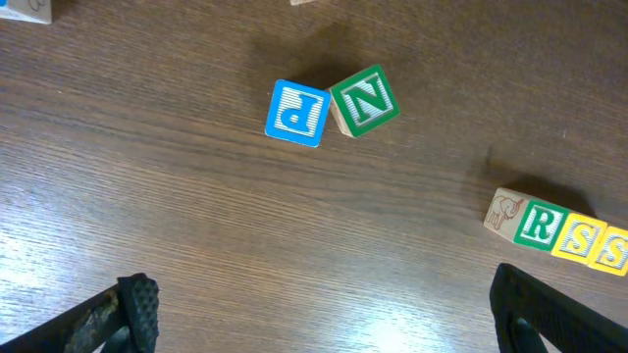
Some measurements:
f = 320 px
[request] How wide is the blue-faced cube at (x=299, y=104) where the fingers would close on it?
[reply] 30 mm
[request] The blue-faced cube at (x=299, y=104) is how far from the camera?
(1) 120 mm
(2) 169 mm
[reply] 2
